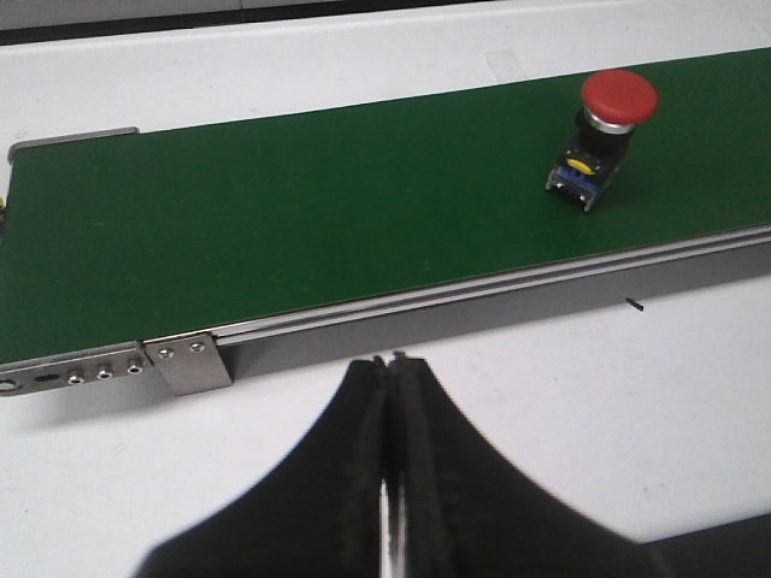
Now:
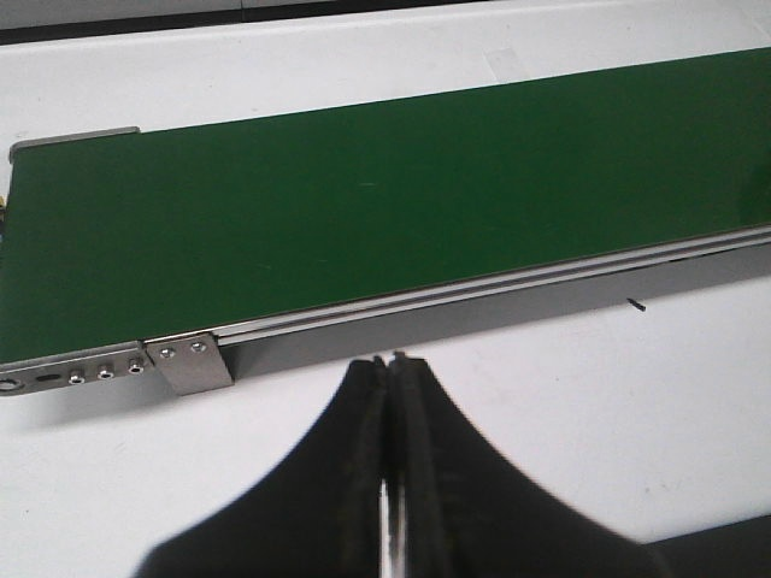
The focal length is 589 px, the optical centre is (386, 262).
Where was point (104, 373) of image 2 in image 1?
[103, 374]
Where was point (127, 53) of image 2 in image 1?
[126, 54]
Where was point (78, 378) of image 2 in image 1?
[77, 378]
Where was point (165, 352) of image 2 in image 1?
[164, 352]
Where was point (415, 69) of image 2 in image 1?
[414, 69]
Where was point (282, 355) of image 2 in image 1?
[281, 356]
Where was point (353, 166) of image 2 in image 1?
[352, 167]
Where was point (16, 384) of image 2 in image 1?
[15, 385]
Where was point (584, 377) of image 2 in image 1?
[583, 377]
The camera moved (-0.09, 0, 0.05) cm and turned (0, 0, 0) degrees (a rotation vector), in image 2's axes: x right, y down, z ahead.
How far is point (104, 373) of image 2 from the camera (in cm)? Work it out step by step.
Same point in image 1: (103, 374)
Lens distortion: small
With the camera's turn undone = (103, 374) rotated by (0, 0, 0) degrees = (103, 374)
Disparity in x = 103 - 104 = -1 px, too small to triangulate
Estimated depth ≈ 30.1 cm
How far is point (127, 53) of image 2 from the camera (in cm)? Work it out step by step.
Same point in image 1: (126, 54)
Lens distortion: small
With the camera's turn undone = (126, 54) rotated by (0, 0, 0) degrees = (126, 54)
Disparity in x = 126 - 127 = -1 px, too small to triangulate
Estimated depth ≈ 52.4 cm
